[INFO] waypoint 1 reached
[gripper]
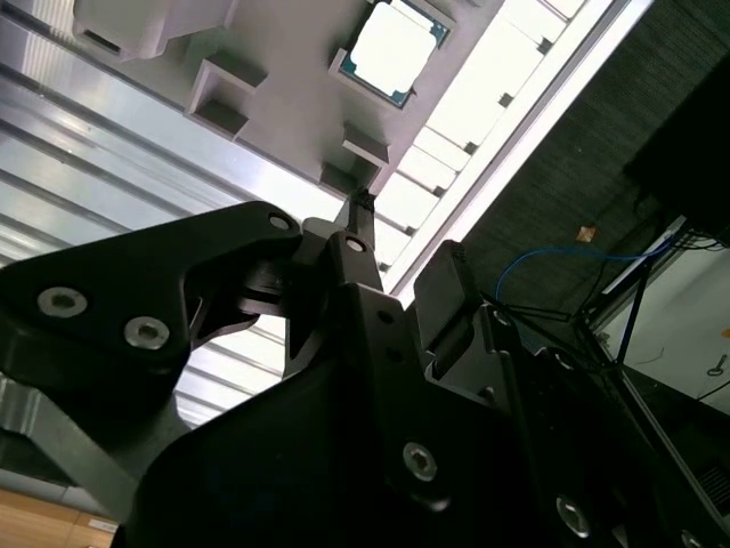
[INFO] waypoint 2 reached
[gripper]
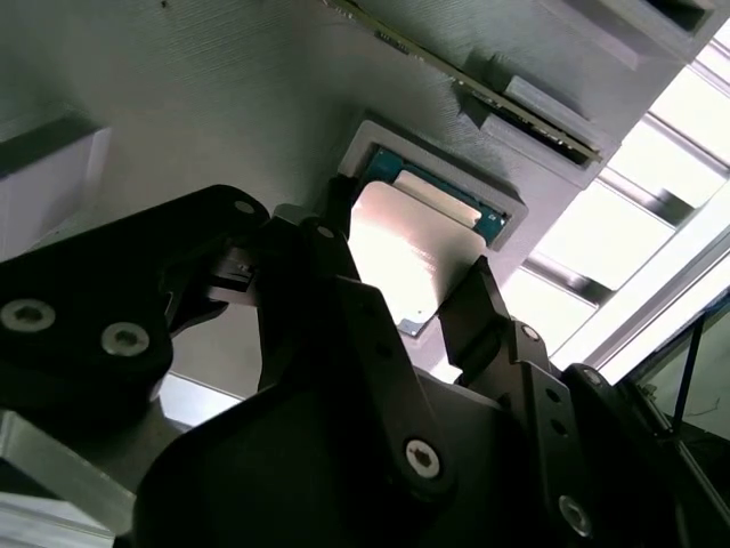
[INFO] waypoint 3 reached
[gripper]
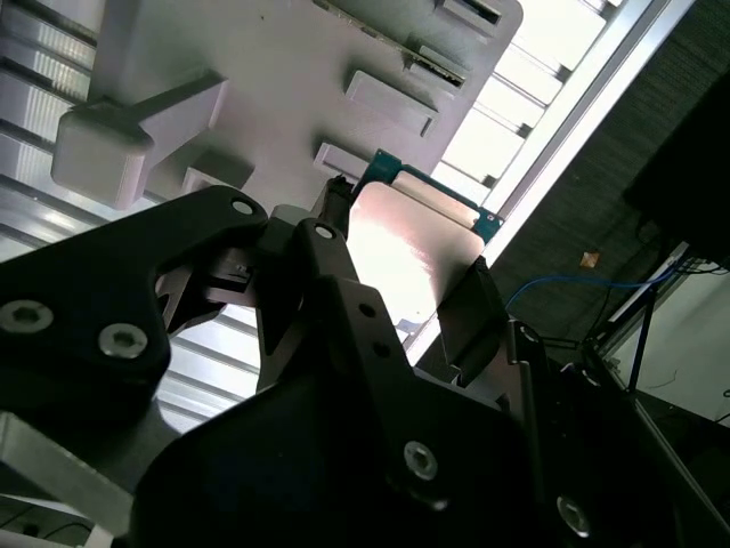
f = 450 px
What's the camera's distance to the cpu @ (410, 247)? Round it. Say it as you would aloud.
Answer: Fifteen centimetres.
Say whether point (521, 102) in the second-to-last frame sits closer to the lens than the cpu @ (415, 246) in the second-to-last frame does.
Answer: Yes.
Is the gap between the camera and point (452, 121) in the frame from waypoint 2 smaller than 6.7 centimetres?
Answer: No.
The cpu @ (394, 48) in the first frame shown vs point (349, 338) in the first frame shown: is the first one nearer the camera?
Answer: No.
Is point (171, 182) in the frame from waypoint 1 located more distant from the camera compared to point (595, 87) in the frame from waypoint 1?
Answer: No.
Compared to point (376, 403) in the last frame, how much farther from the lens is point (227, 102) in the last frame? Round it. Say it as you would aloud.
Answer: Twenty-one centimetres.
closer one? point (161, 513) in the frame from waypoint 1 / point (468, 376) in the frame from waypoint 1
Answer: Point (161, 513) in the frame from waypoint 1.
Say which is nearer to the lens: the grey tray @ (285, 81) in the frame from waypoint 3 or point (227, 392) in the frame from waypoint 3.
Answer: The grey tray @ (285, 81) in the frame from waypoint 3.
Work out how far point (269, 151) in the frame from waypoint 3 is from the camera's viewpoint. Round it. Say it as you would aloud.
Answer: Thirty centimetres.
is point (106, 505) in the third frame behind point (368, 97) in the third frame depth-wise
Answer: No.
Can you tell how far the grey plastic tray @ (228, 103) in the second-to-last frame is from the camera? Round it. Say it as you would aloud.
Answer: Fourteen centimetres.
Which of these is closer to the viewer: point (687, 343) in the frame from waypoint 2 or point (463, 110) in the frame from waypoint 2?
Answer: Point (463, 110) in the frame from waypoint 2.
